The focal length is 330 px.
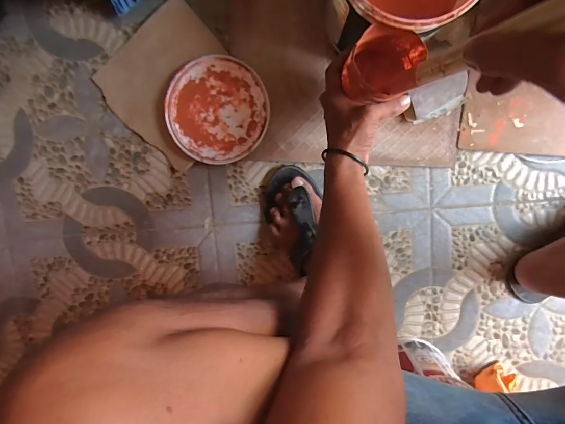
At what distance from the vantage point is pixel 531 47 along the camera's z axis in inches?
7.45

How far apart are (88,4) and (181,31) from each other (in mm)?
172

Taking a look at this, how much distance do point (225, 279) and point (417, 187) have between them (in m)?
0.392

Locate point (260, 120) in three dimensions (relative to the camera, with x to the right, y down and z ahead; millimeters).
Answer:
(-38, -156, 562)

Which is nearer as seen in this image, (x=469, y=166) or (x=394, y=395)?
(x=394, y=395)

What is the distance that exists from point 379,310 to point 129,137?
0.520 meters

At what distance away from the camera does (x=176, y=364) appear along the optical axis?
213 millimetres

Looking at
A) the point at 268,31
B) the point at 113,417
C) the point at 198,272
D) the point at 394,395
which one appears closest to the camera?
the point at 113,417

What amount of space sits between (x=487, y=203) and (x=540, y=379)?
1.201ft

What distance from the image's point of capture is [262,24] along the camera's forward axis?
0.551 m

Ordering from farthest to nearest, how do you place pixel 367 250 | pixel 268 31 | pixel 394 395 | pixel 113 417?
pixel 268 31 > pixel 367 250 > pixel 394 395 > pixel 113 417

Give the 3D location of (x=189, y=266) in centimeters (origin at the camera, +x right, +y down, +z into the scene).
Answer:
(-17.6, 10.4, 62.4)

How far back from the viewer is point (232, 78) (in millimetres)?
559

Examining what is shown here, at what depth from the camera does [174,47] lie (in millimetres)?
553

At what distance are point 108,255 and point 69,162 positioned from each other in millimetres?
183

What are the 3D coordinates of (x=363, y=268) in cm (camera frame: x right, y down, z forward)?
(7.8, 5.5, 31.7)

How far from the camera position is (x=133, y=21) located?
22.27 inches

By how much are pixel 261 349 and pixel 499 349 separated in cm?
58.7

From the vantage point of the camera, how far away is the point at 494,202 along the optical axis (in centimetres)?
59.1

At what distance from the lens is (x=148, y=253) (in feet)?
2.034

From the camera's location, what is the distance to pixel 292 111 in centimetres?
56.9

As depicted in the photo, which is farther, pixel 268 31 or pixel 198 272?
pixel 198 272

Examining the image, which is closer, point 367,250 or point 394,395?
point 394,395
